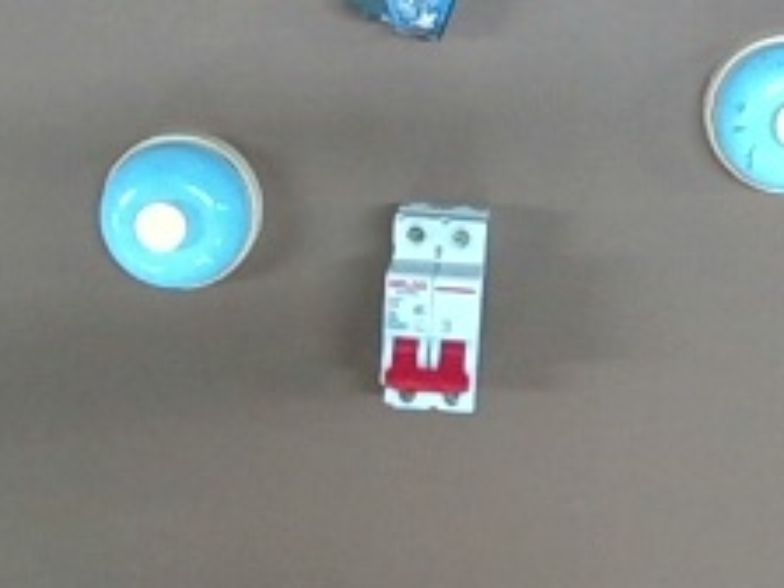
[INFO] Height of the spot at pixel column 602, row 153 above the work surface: 0 cm
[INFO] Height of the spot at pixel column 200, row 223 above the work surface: 4 cm
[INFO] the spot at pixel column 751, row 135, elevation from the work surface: 3 cm
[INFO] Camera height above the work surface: 55 cm
